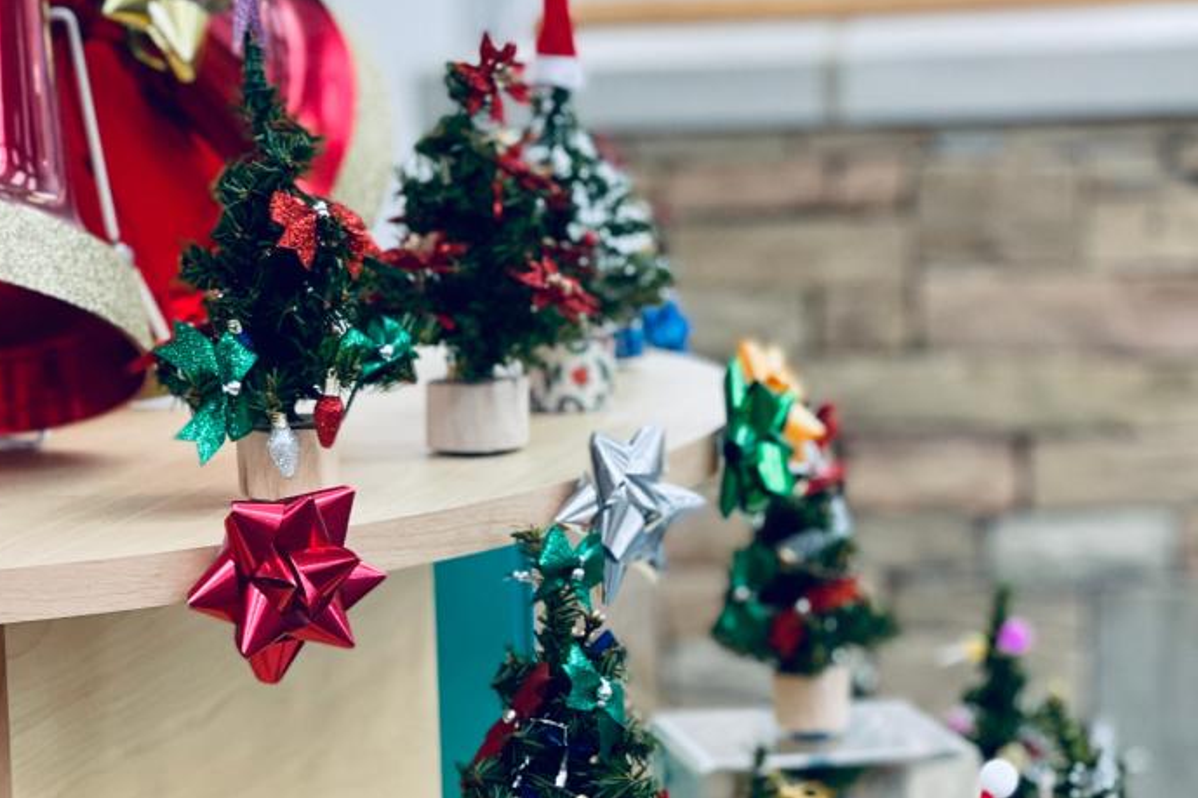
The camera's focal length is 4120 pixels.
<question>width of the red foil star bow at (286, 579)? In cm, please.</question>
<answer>~7 cm.</answer>
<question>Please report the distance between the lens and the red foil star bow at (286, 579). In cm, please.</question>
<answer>~146 cm.</answer>
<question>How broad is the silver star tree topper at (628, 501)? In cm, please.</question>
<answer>~7 cm.</answer>
